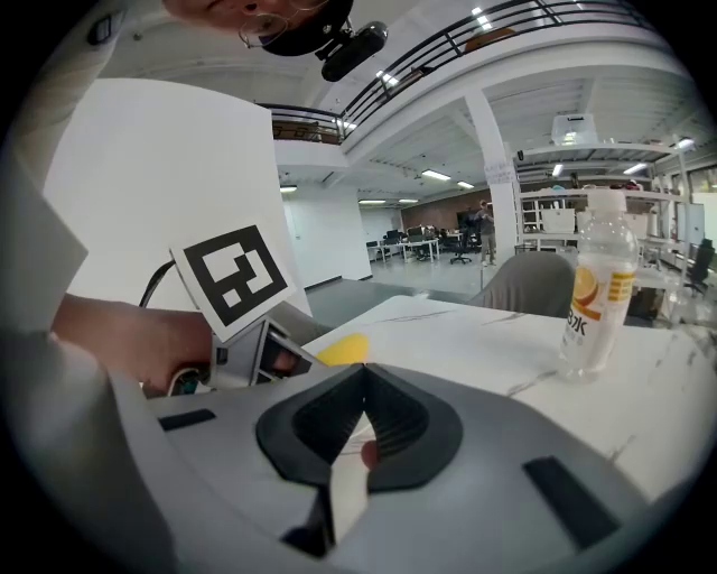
Distance of pixel 505,220 from the lens?
1.3 m.
how far pixel 494,318 from pixel 419,179
5.3 m.
Which has more distance from the camera: pixel 298,239 or pixel 381,321?
Pixel 298,239.
Which is the more distant of pixel 289,195 and pixel 346,253?
Pixel 346,253.
Ranking pixel 419,179 and pixel 494,318 by distance from the camera, which comes out farther?
Pixel 419,179.
